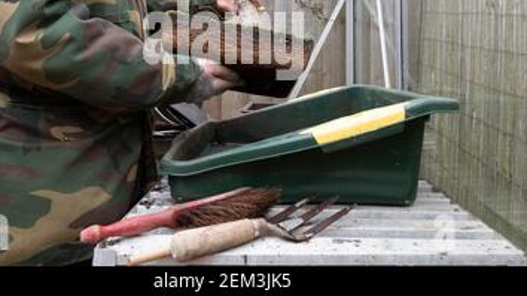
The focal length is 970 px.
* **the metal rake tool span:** 0.35 m.
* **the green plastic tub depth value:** 1.62 m.
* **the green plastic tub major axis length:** 0.52 m.
